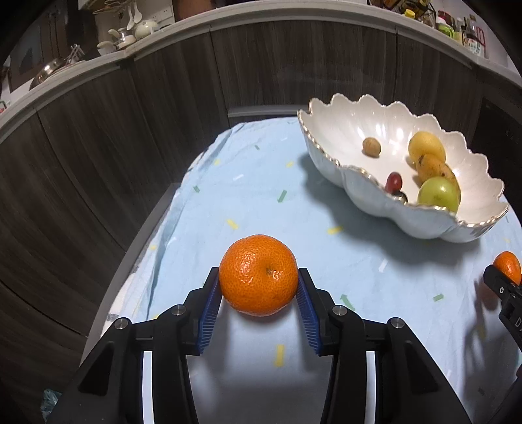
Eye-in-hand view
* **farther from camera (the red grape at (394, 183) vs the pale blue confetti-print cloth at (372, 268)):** red grape
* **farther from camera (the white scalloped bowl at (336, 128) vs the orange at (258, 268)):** white scalloped bowl
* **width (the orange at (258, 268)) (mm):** 42
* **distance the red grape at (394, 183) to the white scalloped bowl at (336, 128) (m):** 0.12
